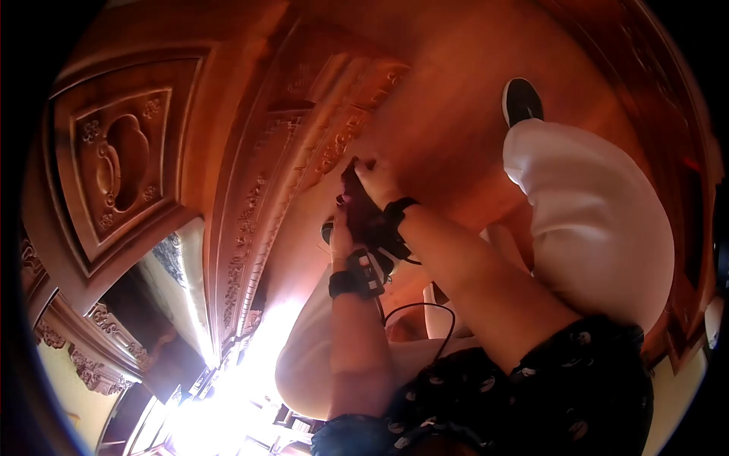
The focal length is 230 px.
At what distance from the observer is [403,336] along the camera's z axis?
2.351ft

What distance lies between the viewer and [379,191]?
36.6cm

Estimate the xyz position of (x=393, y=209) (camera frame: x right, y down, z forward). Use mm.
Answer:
(24, -40, 339)

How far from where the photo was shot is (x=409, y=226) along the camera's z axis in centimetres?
32.1

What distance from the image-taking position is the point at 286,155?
316 millimetres

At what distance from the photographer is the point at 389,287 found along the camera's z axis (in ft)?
2.372

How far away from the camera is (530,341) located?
0.427 ft

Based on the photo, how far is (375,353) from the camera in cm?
29.5

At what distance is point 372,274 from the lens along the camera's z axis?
0.330 metres

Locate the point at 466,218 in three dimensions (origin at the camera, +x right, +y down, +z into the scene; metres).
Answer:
(0.217, -0.044, 0.533)

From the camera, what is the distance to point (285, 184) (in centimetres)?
36.7

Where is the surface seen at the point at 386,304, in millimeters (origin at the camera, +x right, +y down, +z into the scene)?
(31, 218, 735)
